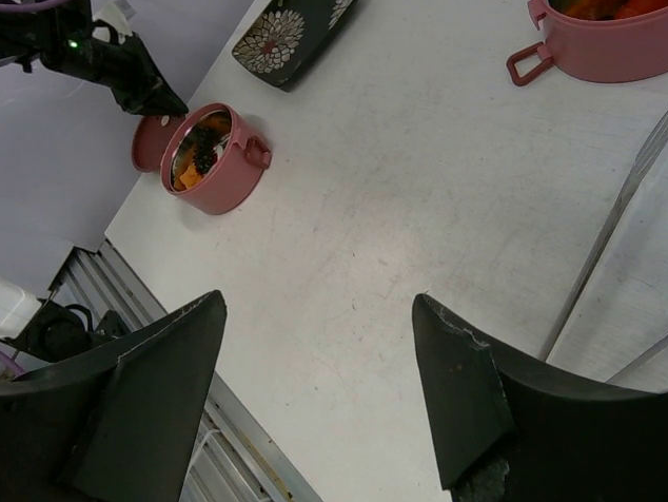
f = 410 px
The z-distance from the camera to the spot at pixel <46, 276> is 772 millimeters.
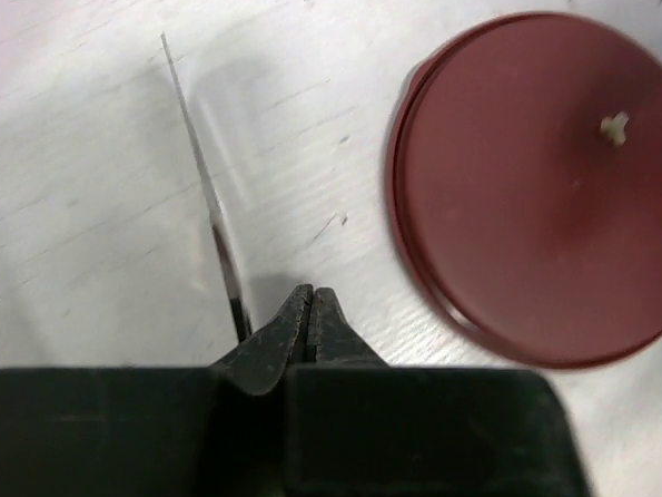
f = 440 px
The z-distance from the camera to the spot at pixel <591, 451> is 170 millimeters.
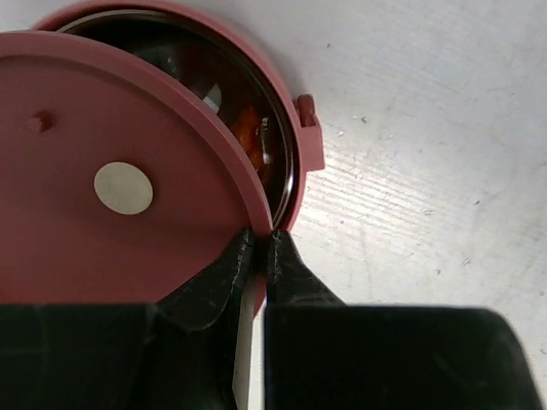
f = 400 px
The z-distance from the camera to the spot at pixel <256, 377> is 323 millimeters.
